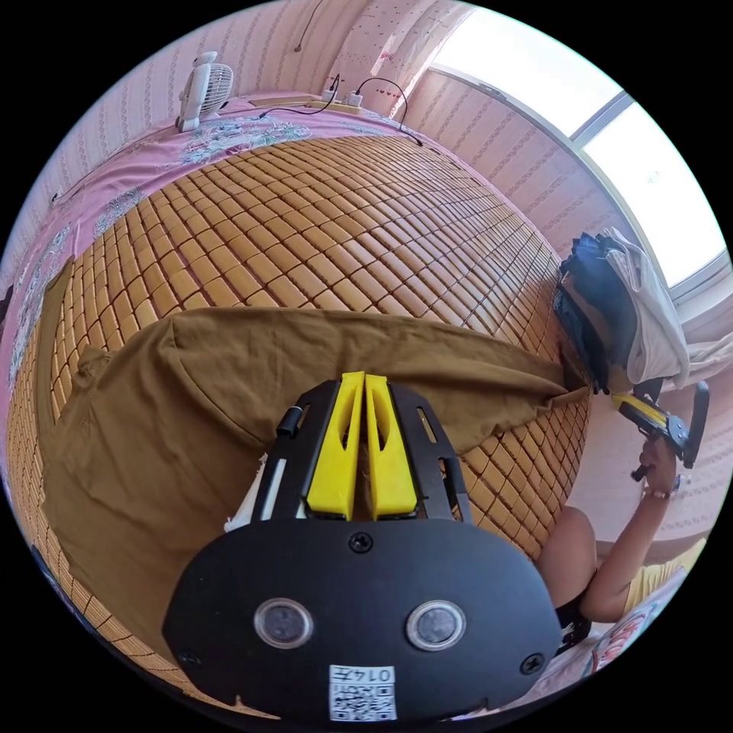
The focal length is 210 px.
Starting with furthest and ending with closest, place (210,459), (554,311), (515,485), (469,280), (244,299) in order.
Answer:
(554,311) → (469,280) → (515,485) → (244,299) → (210,459)

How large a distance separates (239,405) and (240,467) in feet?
0.162

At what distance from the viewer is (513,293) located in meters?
0.303

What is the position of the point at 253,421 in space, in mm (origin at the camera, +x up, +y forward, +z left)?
(-36, 149, 89)

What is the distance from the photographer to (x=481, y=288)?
0.909 ft

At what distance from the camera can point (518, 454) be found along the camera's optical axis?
0.734ft

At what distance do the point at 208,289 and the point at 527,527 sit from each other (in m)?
0.479

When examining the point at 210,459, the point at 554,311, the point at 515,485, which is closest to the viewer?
the point at 210,459

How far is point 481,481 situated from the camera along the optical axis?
20.0cm

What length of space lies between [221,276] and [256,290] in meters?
0.045

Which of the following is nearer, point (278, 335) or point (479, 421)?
point (278, 335)

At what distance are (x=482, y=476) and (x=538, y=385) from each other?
0.160 metres

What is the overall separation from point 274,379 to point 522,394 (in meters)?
0.292

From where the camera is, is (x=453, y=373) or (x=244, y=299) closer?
(x=244, y=299)

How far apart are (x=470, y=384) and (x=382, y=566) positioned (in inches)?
8.33

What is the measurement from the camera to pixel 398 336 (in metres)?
0.210

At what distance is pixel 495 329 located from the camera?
0.262m

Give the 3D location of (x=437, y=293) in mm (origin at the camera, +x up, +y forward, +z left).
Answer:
(99, 245, -83)

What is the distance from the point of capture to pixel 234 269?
0.178m

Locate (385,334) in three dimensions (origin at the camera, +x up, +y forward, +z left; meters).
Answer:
(0.039, 0.206, -0.015)

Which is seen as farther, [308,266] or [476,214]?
[476,214]

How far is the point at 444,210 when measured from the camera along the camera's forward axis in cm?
31.2

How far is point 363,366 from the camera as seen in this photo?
191mm
